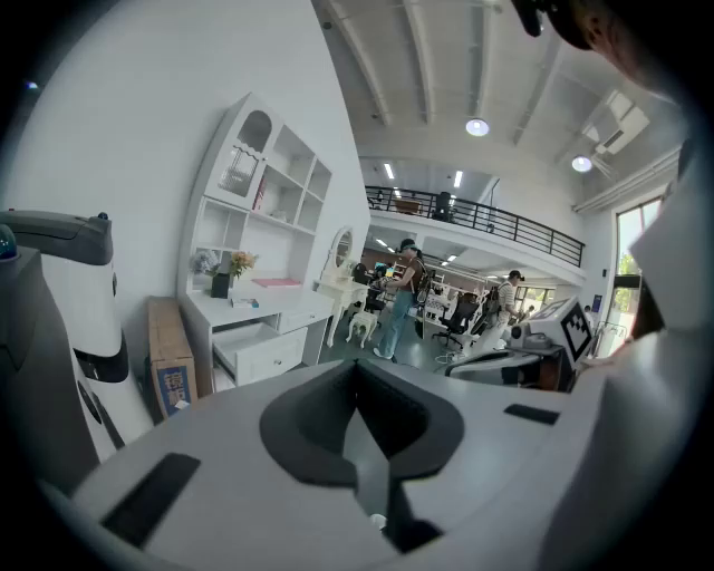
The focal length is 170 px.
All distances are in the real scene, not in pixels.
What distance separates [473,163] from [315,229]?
497.5 cm

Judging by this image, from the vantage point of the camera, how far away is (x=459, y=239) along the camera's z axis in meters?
4.25

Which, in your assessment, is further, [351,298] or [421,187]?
[421,187]

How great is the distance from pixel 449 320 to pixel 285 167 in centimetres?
363.7

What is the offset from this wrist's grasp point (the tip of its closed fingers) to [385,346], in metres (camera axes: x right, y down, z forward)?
(0.384, 0.785, 1.991)

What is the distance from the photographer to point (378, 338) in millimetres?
2678

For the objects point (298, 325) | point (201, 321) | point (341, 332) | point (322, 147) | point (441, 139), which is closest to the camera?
point (201, 321)

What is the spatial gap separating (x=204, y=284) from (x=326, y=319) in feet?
3.20

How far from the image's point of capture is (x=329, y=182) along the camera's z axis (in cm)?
144.9

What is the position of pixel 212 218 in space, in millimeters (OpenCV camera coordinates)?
(-928, -419, 859)

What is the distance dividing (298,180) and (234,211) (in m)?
0.60

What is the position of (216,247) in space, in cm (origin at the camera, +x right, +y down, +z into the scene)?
(-79.9, -20.5, 80.0)

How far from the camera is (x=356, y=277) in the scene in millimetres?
3037

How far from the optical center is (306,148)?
3.627ft

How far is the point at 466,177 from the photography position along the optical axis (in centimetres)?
407.0

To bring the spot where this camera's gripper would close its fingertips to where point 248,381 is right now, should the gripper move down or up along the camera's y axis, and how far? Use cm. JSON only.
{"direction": "down", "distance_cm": 33.3}

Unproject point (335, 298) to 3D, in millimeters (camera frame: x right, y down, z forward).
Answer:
(-250, 198, 2056)

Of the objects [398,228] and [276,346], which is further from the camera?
[398,228]

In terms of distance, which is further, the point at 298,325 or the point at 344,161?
the point at 344,161

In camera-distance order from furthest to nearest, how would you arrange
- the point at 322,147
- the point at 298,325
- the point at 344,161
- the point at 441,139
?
the point at 441,139, the point at 344,161, the point at 322,147, the point at 298,325

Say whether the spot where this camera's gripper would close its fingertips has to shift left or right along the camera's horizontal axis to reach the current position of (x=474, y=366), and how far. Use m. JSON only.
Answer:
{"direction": "right", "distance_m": 0.105}

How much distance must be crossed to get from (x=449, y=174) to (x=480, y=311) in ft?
13.47

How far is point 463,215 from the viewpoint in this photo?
4326 millimetres

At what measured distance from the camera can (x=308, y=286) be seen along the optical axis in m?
2.06

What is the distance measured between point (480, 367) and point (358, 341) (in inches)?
93.71

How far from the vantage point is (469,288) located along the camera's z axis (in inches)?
187.28

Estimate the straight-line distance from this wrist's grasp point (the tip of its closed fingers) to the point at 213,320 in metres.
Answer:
0.75
